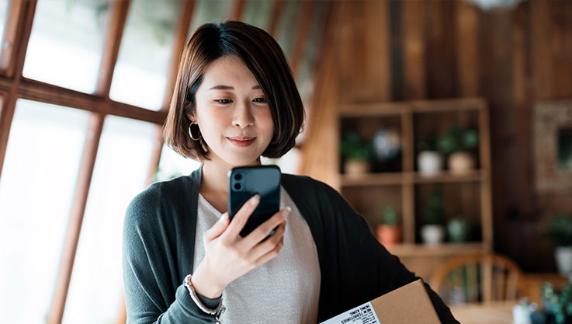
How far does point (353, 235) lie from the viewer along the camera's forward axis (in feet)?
3.46

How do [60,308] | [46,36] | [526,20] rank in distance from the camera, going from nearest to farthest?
[46,36], [60,308], [526,20]

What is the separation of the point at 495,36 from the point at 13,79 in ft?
12.7

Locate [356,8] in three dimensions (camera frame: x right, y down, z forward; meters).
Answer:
(0.67, -1.45, 4.84)

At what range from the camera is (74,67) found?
2363 mm

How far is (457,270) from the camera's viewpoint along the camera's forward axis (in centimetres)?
412

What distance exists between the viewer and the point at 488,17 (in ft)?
14.7

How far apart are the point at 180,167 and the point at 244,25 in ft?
7.50

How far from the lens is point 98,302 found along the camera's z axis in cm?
295

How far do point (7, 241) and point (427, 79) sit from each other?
3.64 metres

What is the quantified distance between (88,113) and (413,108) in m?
2.80

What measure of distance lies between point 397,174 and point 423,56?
1101mm

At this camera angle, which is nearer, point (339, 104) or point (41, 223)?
point (41, 223)

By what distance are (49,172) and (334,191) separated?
71.3 inches

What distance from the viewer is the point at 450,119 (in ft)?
14.8

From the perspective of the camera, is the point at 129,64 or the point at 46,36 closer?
the point at 46,36

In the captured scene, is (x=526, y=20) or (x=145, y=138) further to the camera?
(x=526, y=20)

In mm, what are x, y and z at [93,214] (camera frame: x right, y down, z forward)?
(-1035, 284, 2746)

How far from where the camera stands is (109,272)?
294 centimetres

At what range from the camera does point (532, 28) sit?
173 inches

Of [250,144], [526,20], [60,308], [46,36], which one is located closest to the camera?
[250,144]

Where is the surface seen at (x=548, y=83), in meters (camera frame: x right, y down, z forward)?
(2.23, -0.67, 4.35)

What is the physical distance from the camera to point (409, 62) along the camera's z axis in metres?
4.68
